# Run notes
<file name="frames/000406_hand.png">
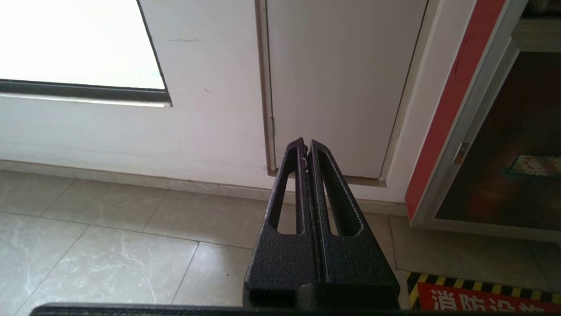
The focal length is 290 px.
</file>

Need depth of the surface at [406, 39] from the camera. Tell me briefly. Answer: 933 mm or so.
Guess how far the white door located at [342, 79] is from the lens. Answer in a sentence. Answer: The camera is 1058 mm from the white door located at [342, 79].
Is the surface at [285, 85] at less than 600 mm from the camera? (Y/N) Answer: N
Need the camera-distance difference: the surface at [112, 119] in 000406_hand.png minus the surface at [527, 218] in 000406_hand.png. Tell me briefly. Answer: Estimated 303 mm.
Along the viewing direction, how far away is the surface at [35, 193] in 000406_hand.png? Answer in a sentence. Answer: The surface at [35, 193] in 000406_hand.png sits about 1639 mm away.
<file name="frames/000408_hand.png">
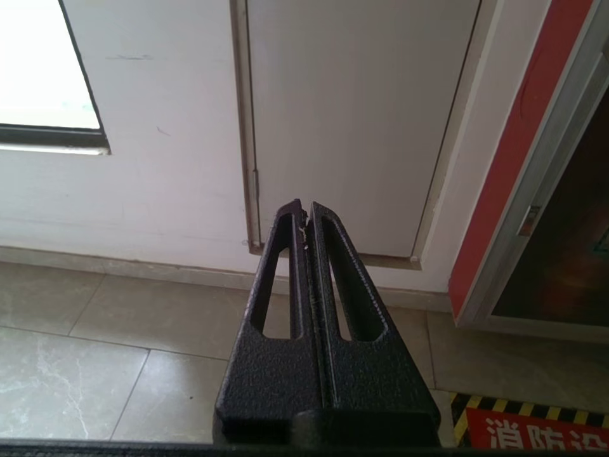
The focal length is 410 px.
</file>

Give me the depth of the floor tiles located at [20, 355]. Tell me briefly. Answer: 1278 mm, roughly.
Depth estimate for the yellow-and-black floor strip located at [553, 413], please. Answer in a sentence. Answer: That's 1210 mm.
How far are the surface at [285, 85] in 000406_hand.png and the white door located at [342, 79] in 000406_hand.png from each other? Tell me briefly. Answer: Around 218 mm, point to point.
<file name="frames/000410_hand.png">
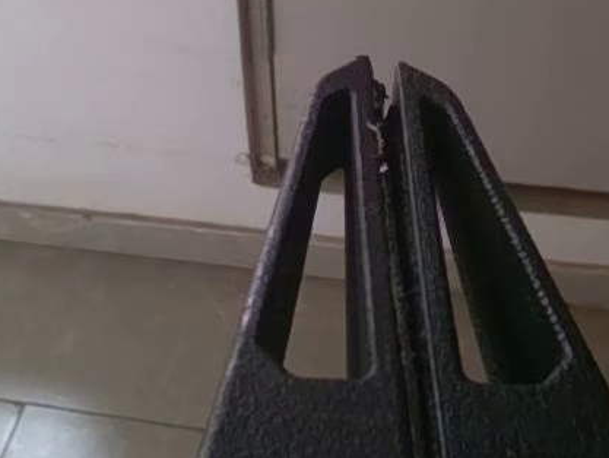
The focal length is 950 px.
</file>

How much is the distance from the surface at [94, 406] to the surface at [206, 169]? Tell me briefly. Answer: Straight line: 375 mm.
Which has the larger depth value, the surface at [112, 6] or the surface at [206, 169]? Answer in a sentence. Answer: That's the surface at [206, 169].
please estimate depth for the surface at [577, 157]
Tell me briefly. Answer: Roughly 1318 mm from the viewpoint.
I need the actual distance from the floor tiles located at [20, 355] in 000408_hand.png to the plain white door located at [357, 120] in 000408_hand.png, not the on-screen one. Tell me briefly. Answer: Looks like 1297 mm.
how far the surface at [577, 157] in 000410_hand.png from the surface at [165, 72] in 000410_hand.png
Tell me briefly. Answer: About 582 mm apart.
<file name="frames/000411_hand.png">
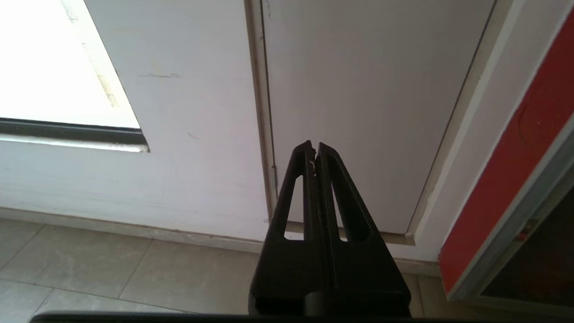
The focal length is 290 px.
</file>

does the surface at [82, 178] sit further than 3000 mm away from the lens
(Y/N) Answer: N
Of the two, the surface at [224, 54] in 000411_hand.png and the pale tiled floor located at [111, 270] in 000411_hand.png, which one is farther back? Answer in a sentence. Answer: That's the pale tiled floor located at [111, 270] in 000411_hand.png.
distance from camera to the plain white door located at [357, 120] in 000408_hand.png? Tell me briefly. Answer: Maybe 1090 mm.
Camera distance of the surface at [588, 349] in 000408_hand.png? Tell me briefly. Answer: Roughly 1365 mm from the viewpoint.
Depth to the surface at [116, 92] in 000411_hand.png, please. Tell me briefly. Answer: 986 mm, roughly.
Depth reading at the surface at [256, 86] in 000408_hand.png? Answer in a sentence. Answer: The surface at [256, 86] in 000408_hand.png sits about 1054 mm away.
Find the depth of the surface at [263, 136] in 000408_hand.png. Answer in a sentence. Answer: The depth is 1148 mm.
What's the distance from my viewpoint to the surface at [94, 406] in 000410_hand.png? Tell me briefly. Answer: Estimated at 1379 mm.
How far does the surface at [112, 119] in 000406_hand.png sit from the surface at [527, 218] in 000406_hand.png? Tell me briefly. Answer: About 1801 mm, straight-line.
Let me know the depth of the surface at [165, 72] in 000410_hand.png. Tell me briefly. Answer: Maybe 1293 mm.
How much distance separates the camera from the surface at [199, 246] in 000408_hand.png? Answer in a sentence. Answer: That's 1411 mm.
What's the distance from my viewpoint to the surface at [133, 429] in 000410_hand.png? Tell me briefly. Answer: Close to 1353 mm.
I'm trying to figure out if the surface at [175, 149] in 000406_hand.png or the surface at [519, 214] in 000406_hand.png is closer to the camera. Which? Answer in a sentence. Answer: The surface at [519, 214] in 000406_hand.png is closest.
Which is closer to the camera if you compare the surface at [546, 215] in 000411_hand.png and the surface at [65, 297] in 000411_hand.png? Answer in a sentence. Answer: The surface at [546, 215] in 000411_hand.png is closer to the camera.
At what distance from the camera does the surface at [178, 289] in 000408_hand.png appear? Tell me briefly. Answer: 1509 mm or so.
